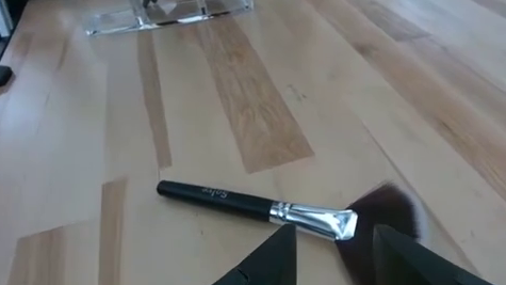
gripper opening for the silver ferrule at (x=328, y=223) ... 1.4 cm
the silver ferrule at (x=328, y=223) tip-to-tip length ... 4.4 cm
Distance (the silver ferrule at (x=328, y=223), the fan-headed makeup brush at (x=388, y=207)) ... 3.9 cm
